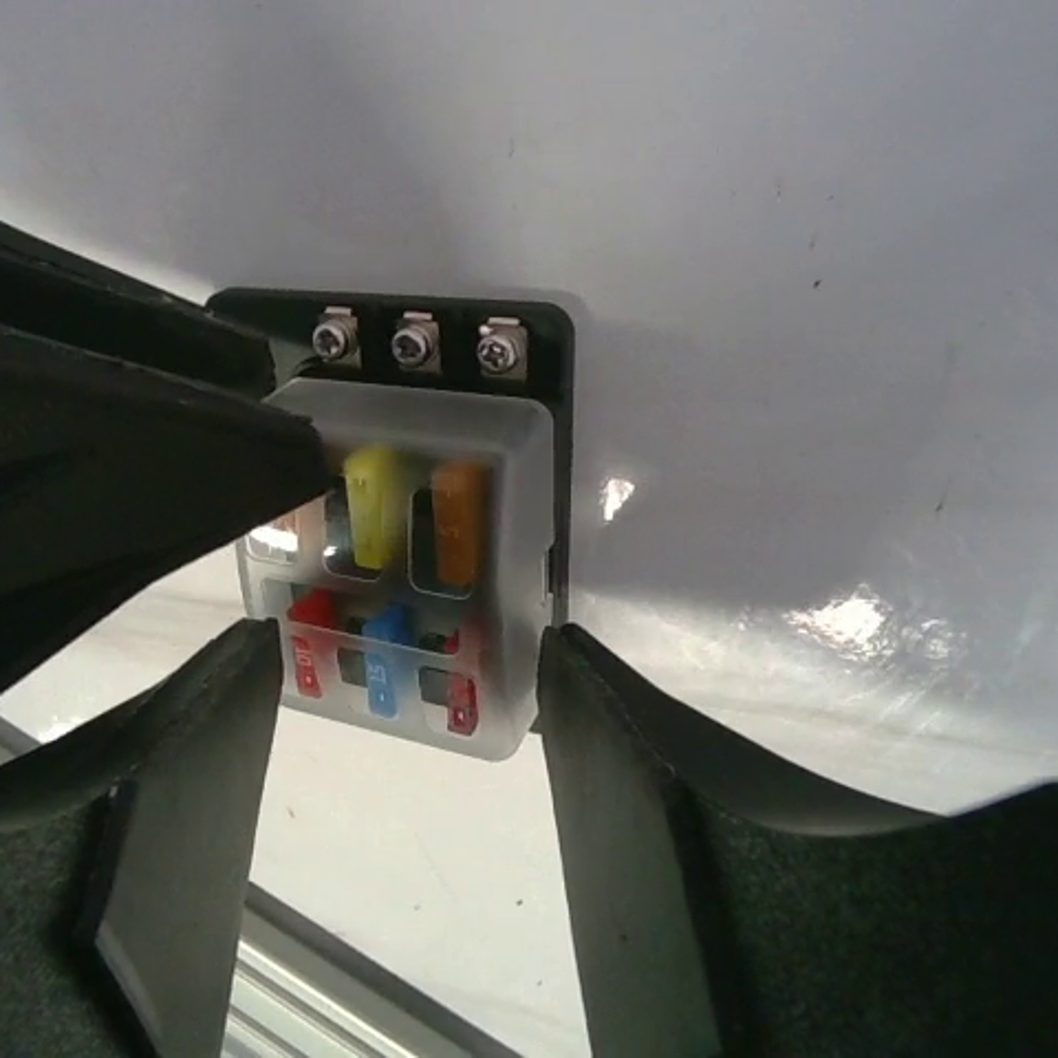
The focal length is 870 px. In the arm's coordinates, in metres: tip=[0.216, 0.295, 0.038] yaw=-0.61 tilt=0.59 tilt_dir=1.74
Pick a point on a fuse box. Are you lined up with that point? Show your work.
Fuse box: at (406, 583)
Where the gripper would land: (392, 639)
Error right in the picture ≈ 0.005 m
Error up in the picture ≈ 0.015 m
Picture right, in the arm's axes = (cos(yaw), sin(yaw)) = (cos(-0.61), sin(-0.61)) = (0.820, -0.573)
Picture up, in the arm's axes = (-sin(yaw), cos(yaw)) = (0.573, 0.820)
Move = error right · picture right + error up · picture up = 0.005 · (0.820, -0.573) + 0.015 · (0.573, 0.820) = (0.013, 0.009) m
Target = tip + move = (0.216, 0.295) + (0.013, 0.009) = (0.229, 0.304) m
Distance to move = √(0.013² + 0.009²) = 0.016 m
Lined up (within 0.02 m)? 0.016 < 0.02, so yes
